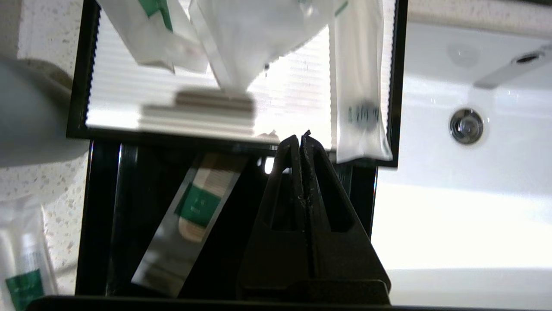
<question>What's the minimum gripper opening that fits around the green label at pixel <198, 204>?
[A] 0.049 meters [B] 0.027 meters [C] 0.164 meters [D] 0.090 meters</question>
<answer>[B]</answer>
<question>Report the depth value at the green label at pixel <198, 204>.
[A] 0.049 meters [B] 0.105 meters [C] 0.223 meters [D] 0.023 meters</question>
<answer>[C]</answer>
